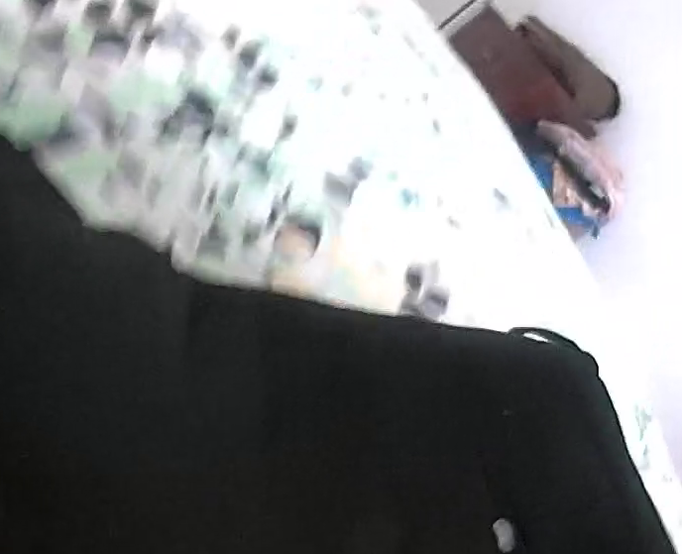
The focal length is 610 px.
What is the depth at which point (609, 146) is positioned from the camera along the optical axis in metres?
2.258

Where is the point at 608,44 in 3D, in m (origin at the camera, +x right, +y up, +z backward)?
(1.176, 1.035, -2.299)

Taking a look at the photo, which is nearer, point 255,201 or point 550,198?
point 255,201

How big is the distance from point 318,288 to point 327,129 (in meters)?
0.197

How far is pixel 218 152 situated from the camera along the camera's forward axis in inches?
14.41

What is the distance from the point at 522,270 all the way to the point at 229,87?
40.7 centimetres

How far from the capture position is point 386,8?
1004 millimetres

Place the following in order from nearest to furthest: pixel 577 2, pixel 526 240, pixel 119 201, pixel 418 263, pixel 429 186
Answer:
pixel 119 201
pixel 418 263
pixel 429 186
pixel 526 240
pixel 577 2

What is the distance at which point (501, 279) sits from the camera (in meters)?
0.611

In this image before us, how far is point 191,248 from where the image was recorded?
29.6 cm

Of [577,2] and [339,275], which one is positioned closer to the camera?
[339,275]

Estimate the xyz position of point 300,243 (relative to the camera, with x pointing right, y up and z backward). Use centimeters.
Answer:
(-2.4, 2.0, -36.7)

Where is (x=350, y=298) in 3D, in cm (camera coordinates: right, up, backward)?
(0.6, -1.3, -37.0)

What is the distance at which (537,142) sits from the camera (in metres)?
2.073

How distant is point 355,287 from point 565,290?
51.2 cm

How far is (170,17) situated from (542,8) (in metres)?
2.569

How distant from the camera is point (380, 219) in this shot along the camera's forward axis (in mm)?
468

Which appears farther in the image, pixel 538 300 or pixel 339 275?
pixel 538 300

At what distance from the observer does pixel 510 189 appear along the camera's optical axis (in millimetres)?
850

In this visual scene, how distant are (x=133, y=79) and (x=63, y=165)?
10.9cm

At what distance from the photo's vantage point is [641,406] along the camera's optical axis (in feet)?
2.706

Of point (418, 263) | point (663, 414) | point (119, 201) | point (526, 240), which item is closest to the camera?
point (119, 201)

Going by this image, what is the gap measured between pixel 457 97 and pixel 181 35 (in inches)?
24.10
